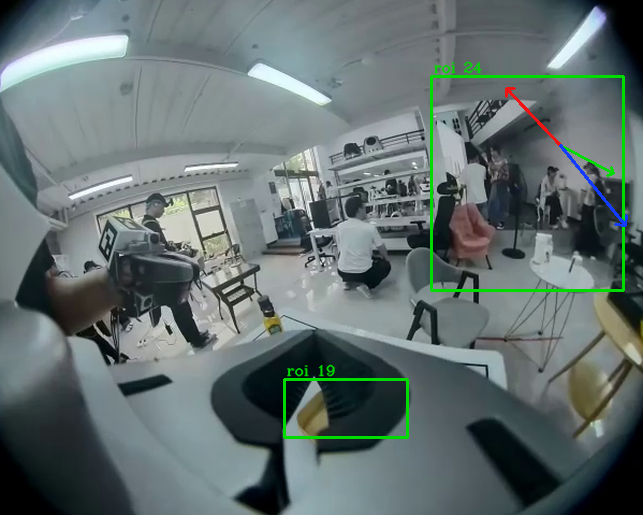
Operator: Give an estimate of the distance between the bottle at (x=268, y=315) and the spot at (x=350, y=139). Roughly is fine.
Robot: Just about 25 ft.
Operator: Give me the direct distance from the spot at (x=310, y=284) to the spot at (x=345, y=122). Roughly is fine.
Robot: 11 ft or so.
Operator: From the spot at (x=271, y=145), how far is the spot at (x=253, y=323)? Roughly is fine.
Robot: Close to 13 ft.
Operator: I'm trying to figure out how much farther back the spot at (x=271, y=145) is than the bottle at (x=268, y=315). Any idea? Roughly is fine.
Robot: Just about 10 ft.
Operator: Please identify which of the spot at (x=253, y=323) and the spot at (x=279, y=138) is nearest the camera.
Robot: the spot at (x=253, y=323)
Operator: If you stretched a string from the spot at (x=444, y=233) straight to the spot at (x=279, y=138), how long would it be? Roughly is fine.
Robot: They're about 12 ft apart.
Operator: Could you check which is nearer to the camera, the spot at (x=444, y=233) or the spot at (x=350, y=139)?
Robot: The spot at (x=444, y=233) is nearer.
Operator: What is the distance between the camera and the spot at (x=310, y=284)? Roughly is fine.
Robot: Estimated at 9 ft.
